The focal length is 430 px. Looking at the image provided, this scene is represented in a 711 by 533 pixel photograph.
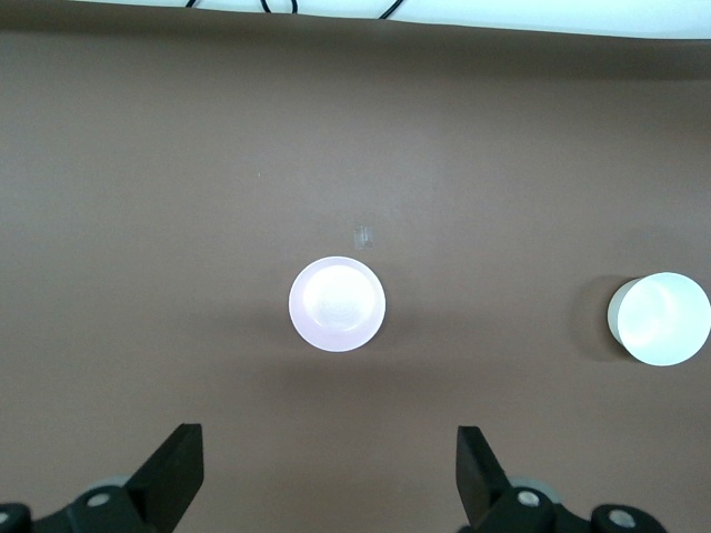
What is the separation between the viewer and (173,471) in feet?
0.413

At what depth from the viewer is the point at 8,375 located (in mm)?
584

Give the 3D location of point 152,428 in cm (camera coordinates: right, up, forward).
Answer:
(-28.4, -21.6, 58.8)

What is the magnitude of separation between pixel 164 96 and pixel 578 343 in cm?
64.4

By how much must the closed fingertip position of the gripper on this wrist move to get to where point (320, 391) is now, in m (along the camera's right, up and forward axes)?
(-0.042, -0.101, 0.422)

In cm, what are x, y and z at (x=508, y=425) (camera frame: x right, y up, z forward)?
(20.4, -21.2, 58.7)

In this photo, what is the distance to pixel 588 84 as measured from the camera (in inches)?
22.11

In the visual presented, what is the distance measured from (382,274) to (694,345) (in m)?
0.408

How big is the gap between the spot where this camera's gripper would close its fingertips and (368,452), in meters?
0.465

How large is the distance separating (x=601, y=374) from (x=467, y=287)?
22.2 cm

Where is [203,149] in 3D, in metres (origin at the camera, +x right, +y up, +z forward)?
(-0.205, 0.161, 0.567)

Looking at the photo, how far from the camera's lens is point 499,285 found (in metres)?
0.577

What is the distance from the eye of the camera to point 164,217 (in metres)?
0.572

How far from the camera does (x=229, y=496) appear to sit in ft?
1.946

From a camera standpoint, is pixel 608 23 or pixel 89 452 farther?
pixel 89 452

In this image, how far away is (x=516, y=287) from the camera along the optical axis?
57.7 centimetres

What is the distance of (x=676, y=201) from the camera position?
57.0 cm

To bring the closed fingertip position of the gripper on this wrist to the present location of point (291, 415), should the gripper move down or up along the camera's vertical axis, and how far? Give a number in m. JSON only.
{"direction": "down", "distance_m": 0.135}

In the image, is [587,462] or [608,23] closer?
[608,23]

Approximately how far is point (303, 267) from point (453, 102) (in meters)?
0.293

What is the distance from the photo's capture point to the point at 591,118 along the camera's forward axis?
22.21 inches

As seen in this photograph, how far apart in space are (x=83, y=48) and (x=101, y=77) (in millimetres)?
43

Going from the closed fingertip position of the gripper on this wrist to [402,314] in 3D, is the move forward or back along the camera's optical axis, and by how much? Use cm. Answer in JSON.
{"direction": "forward", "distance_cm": 41.6}

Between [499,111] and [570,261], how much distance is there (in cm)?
22.1
